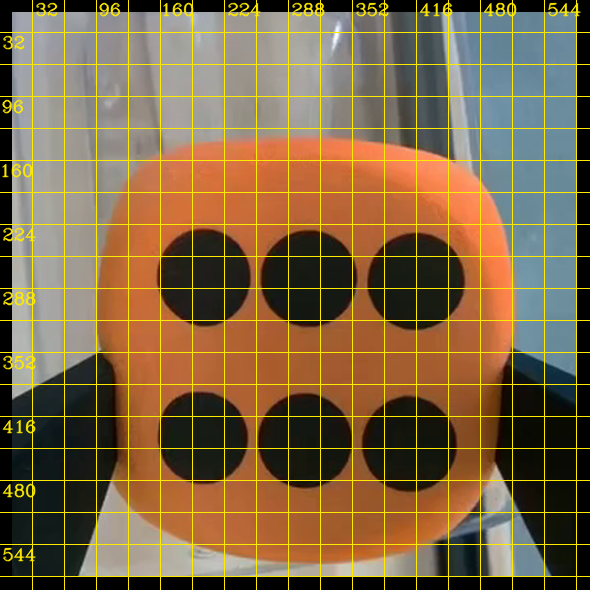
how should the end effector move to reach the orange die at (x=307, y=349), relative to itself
0.3 cm to the left, 1.4 cm up and 1.5 cm back
